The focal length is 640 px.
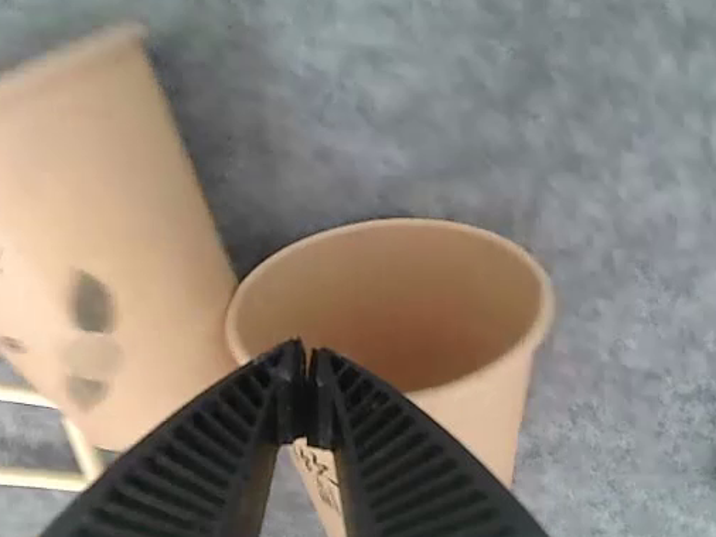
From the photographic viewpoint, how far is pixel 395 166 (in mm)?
186

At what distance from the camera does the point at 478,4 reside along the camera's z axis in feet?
0.571

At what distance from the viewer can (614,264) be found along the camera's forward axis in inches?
7.81

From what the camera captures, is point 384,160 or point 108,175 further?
point 384,160

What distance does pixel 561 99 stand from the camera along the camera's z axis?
0.597 ft

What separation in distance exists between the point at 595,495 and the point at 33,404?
0.195m

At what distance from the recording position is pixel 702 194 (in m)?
0.191

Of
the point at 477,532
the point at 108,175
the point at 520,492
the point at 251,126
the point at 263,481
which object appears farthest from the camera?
the point at 520,492

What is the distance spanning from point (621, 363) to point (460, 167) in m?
0.087

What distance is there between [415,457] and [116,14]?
0.469 feet

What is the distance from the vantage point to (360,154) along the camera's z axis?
184 millimetres

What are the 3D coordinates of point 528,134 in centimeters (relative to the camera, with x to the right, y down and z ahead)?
(4.9, -3.9, 18.5)

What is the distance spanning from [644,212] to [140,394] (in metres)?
0.151

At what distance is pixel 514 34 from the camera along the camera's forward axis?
0.579 feet

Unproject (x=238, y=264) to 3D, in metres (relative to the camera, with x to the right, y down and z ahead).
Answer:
(-0.037, -0.001, 0.195)

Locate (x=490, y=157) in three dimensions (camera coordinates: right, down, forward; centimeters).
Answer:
(3.9, -3.3, 18.7)

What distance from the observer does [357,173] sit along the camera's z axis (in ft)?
0.611

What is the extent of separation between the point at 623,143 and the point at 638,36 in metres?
0.029

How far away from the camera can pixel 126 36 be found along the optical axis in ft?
0.438

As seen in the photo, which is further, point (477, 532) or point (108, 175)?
point (108, 175)

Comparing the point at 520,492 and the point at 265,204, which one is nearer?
the point at 265,204

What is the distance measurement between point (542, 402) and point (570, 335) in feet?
0.084

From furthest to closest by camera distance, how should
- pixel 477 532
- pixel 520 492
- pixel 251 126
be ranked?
pixel 520 492
pixel 251 126
pixel 477 532
